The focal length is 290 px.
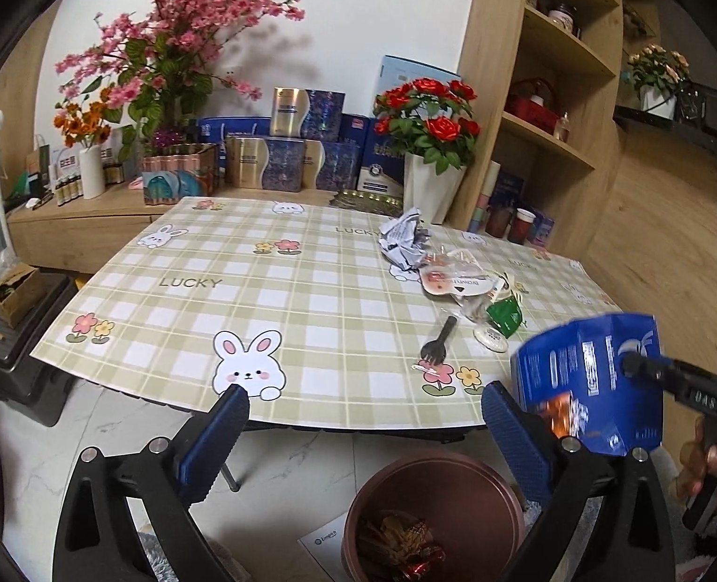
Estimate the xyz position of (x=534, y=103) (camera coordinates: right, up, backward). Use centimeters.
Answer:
(60.2, 65.8, -70.4)

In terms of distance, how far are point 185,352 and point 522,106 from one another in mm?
1126

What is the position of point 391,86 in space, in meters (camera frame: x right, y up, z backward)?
(0.104, 0.673, -0.772)

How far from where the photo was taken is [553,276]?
0.63 meters

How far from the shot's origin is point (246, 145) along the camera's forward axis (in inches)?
29.39

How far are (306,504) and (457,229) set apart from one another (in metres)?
0.83

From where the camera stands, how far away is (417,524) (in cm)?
42.5

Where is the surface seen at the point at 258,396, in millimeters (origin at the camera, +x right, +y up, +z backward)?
(-90, -94, -235)

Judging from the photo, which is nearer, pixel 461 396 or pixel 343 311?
pixel 461 396

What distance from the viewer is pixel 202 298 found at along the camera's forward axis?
1.077 ft

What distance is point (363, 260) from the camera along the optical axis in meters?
0.48

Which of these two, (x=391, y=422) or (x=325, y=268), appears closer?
(x=391, y=422)

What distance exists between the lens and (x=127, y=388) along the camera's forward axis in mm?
198

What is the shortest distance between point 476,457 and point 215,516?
71.9 cm

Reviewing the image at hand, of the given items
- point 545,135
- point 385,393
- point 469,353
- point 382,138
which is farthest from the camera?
point 382,138

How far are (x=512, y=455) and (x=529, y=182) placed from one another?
1.24m

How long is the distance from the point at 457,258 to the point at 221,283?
0.38m

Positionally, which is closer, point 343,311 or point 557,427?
point 557,427

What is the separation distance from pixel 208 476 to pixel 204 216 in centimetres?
58.4

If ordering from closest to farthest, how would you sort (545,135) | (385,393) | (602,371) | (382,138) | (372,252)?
(602,371) < (385,393) < (372,252) < (545,135) < (382,138)

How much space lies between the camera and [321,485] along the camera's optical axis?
57.2 centimetres

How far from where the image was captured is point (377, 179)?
36.83 inches

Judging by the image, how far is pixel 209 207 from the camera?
0.58 meters
